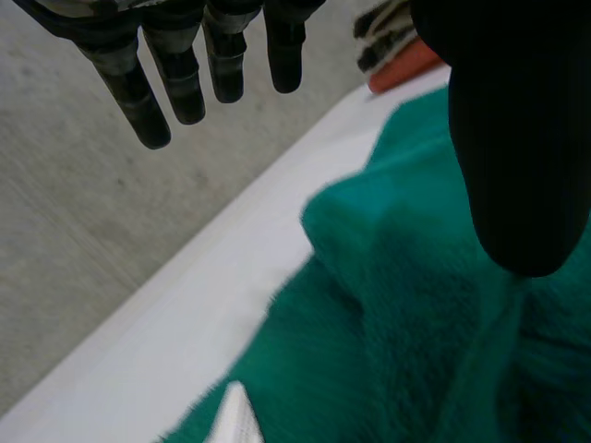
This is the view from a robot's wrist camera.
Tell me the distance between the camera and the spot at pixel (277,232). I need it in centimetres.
37.8 centimetres
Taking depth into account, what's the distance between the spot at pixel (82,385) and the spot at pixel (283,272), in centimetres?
26.7 centimetres
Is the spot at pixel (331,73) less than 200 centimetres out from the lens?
yes
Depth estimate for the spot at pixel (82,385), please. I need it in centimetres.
37.8 centimetres
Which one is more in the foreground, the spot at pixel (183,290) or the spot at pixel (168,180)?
the spot at pixel (183,290)
